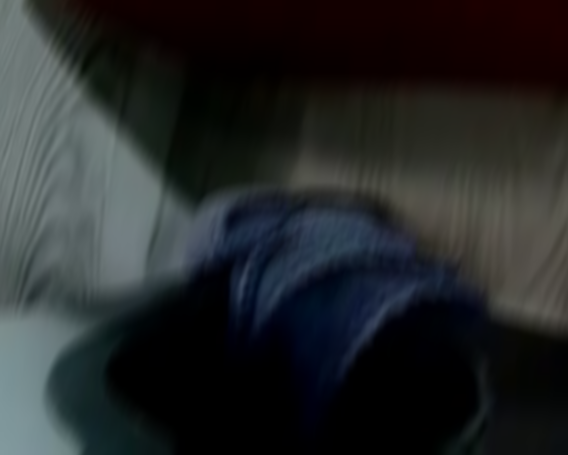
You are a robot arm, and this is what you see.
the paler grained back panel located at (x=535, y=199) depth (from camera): 4.4 inches
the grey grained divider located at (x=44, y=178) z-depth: 4.3 inches
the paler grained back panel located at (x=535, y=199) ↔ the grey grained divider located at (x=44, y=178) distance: 7.8 inches
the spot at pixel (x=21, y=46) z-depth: 3.2 inches
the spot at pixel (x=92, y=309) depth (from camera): 3.1 inches
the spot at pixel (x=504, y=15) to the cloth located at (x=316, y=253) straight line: 3.4 inches
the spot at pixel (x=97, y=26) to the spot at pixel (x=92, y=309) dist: 4.3 inches
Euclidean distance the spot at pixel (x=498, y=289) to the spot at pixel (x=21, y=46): 8.3 inches
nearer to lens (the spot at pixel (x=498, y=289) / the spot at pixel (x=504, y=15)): the spot at pixel (x=504, y=15)
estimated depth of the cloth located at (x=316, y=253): 3.8 inches
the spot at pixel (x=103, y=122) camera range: 4.8 inches
